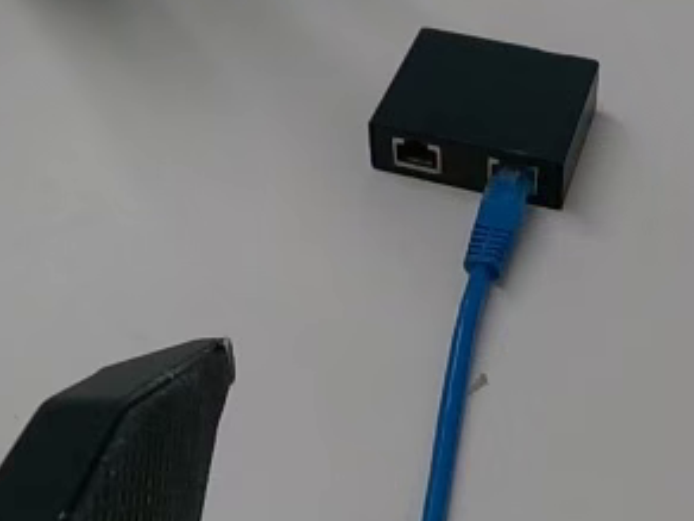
pixel 117,134 z-depth ... 28.0 centimetres
pixel 248,129 z-depth ... 27.8 centimetres
the small black box at 486,117 z-depth ... 25.1 centimetres
pixel 303,174 z-depth ... 26.4 centimetres
pixel 557,231 z-depth ... 24.3 centimetres
pixel 193,158 z-depth ... 27.1 centimetres
pixel 350,67 z-depth ... 29.2 centimetres
